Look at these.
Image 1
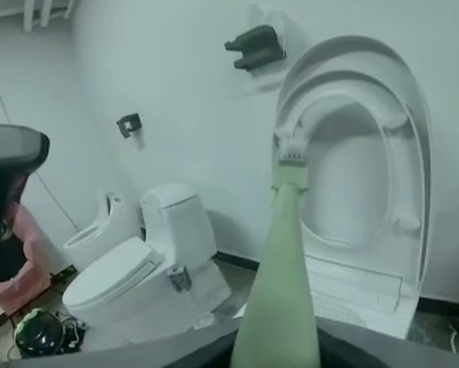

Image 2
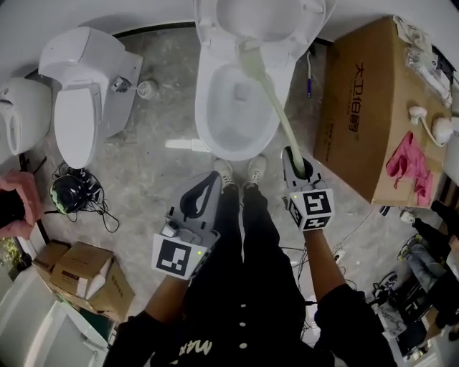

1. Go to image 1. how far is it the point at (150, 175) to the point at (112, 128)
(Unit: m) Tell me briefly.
roughly 0.63 m
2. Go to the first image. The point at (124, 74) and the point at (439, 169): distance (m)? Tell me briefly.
1.73 m
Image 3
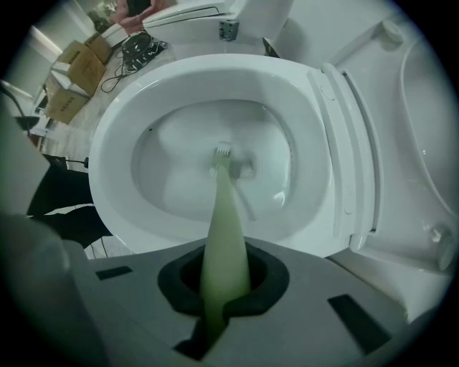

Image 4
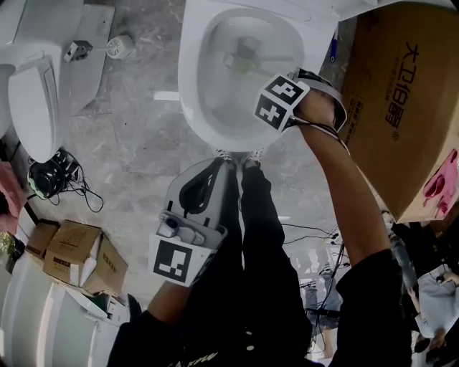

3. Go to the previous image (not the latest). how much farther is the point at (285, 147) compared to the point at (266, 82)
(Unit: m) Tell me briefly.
Roughly 0.11 m farther from the camera.
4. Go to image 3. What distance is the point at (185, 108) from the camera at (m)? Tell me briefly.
Close to 0.21 m.
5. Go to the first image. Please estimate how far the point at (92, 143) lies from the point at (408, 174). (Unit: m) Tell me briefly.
Looks like 2.52 m.
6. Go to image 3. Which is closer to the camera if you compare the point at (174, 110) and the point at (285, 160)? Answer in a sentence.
It looks like the point at (174, 110) is nearer.
